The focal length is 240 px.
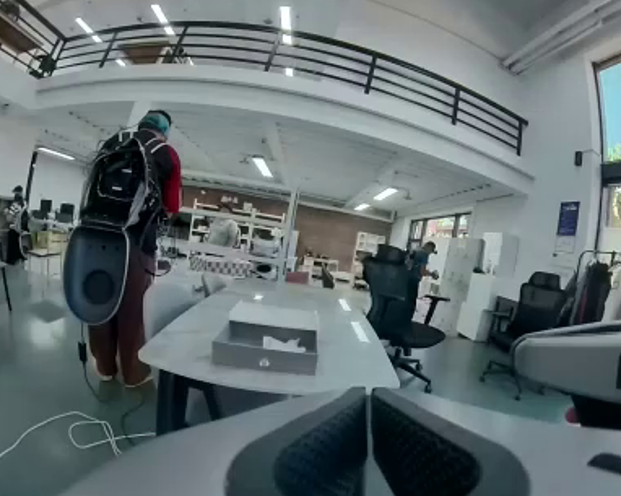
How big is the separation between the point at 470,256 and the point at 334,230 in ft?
9.44

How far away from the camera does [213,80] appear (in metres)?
2.60

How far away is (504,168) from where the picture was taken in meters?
2.75

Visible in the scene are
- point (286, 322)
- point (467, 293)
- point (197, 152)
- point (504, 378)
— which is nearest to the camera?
point (286, 322)

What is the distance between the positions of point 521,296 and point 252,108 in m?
3.63

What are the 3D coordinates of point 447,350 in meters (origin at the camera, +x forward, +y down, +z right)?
(2.552, 1.268, 1.664)

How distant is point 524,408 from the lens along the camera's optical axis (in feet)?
4.16

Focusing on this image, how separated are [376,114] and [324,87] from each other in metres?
0.68

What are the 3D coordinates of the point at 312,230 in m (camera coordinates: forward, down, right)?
(5.393, -0.390, 0.046)

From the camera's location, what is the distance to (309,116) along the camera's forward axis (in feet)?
8.86

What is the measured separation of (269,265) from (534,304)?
116.87 inches

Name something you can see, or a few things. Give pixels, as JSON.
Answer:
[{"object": "box", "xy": [267, 345]}]

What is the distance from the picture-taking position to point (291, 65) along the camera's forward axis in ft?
9.35

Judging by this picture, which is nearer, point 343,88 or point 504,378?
point 504,378

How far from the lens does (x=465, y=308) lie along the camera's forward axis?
3267mm

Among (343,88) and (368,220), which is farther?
(368,220)

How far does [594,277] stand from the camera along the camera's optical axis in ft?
4.88

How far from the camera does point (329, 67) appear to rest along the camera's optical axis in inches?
111.51
